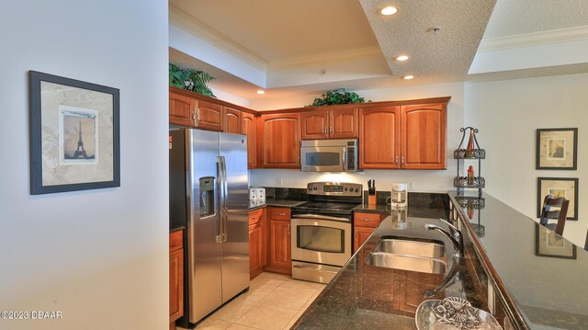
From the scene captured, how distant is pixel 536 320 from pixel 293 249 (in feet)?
11.0

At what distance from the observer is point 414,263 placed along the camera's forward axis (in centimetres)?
199

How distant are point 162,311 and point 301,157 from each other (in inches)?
100

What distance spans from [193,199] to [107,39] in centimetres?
143

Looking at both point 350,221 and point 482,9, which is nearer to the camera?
point 482,9

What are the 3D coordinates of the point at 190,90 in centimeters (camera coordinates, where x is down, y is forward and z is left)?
(-75, 314, 105)

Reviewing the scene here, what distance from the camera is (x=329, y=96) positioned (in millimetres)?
4121

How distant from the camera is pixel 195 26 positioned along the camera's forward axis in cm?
284

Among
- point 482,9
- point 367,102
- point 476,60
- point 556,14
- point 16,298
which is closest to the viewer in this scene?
point 16,298

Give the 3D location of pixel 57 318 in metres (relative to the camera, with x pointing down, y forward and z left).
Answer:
(0.75, 1.53, 1.16)

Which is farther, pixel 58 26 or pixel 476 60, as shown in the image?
pixel 476 60

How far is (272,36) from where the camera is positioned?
3127 millimetres

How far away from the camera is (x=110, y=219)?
69.6 inches

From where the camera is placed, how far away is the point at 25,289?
1400 millimetres

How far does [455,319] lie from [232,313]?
2.45m

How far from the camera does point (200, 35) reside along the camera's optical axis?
2.97 m

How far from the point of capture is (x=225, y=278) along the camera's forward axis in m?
3.12

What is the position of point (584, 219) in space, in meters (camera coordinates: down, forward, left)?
(0.58, 3.30, -3.10)

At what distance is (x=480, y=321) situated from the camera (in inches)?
41.6

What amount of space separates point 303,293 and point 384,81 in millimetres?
2635

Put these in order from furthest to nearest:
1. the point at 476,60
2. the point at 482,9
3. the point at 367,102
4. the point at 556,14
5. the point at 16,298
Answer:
the point at 367,102 → the point at 476,60 → the point at 556,14 → the point at 482,9 → the point at 16,298

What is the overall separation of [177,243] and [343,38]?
2.54m

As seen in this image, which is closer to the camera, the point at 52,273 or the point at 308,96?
the point at 52,273
